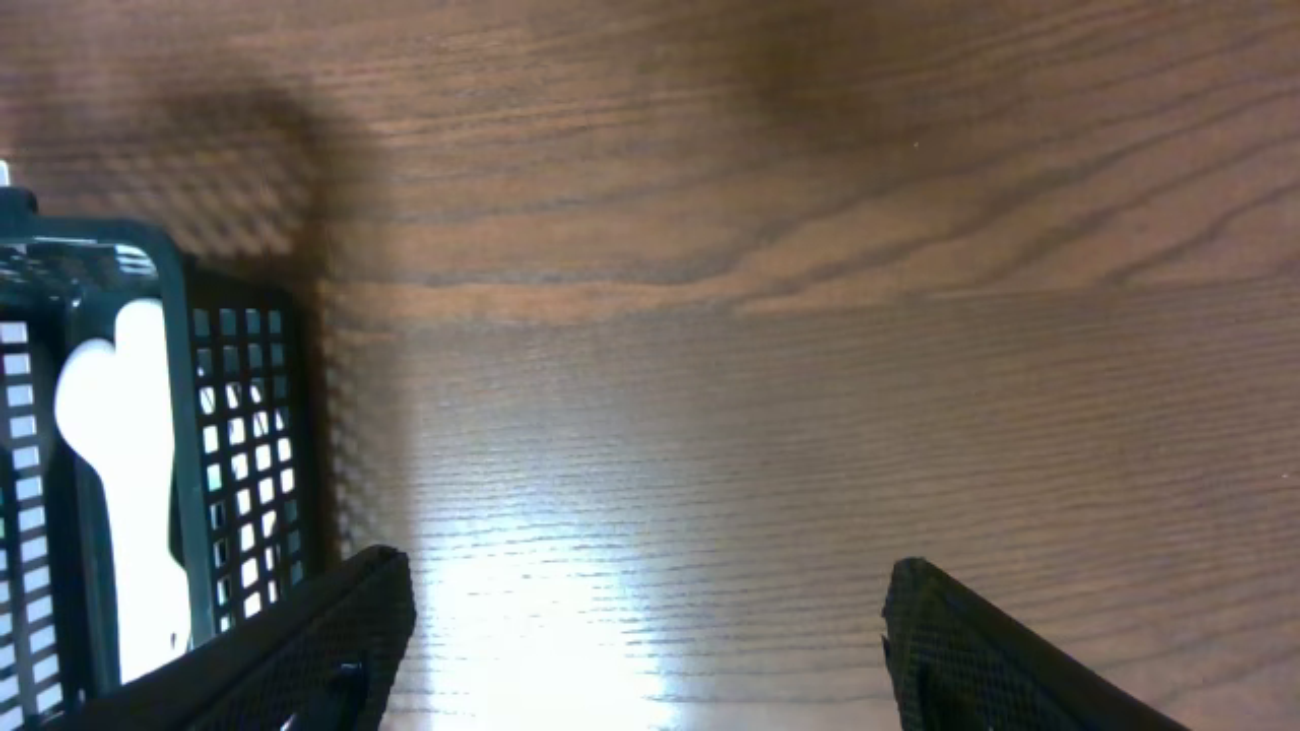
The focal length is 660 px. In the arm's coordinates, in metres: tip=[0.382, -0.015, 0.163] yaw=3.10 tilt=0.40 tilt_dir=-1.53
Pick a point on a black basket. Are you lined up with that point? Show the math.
Black basket: at (218, 419)
Where the gripper would land: (661, 435)
Offset right in the picture ≈ -0.138 m
Offset up in the picture ≈ 0.013 m
Picture right, in the arm's axes = (cos(yaw), sin(yaw)) = (cos(3.10), sin(3.10)) = (-0.999, 0.042)
Picture up, in the arm's axes = (-sin(yaw), cos(yaw)) = (-0.042, -0.999)
Move = offset right × picture right + offset up × picture up = -0.138 × (-0.999, 0.042) + 0.013 × (-0.042, -0.999) = (0.137, -0.019) m
Goal = tip + move = (0.382, -0.015) + (0.137, -0.019) = (0.519, -0.034) m
Distance to move = √(0.137² + (-0.019)²) = 0.138 m
Lined up (within 0.02 m)? 0.138 ≥ 0.02, so no
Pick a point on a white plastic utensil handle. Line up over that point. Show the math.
White plastic utensil handle: at (114, 384)
Where the gripper would land: (661, 435)
Offset right in the picture ≈ -0.221 m
Offset up in the picture ≈ 0.019 m
Picture right, in the arm's axes = (cos(yaw), sin(yaw)) = (cos(3.10), sin(3.10)) = (-0.999, 0.042)
Picture up, in the arm's axes = (-sin(yaw), cos(yaw)) = (-0.042, -0.999)
Move = offset right × picture right + offset up × picture up = -0.221 × (-0.999, 0.042) + 0.019 × (-0.042, -0.999) = (0.220, -0.028) m
Goal = tip + move = (0.382, -0.015) + (0.220, -0.028) = (0.602, -0.043) m
Distance to move = √(0.220² + (-0.028)²) = 0.222 m
Lined up before the move (within 0.02 m)? 0.222 ≥ 0.02, so no
